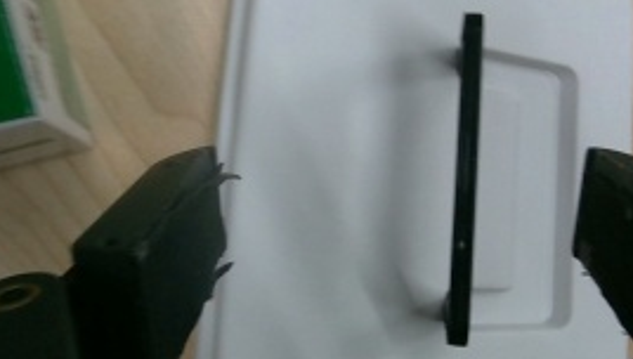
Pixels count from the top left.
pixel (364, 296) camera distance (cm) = 18.3
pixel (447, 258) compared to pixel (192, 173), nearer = pixel (192, 173)
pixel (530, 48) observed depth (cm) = 20.6
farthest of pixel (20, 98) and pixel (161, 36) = pixel (161, 36)
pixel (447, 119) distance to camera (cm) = 19.5
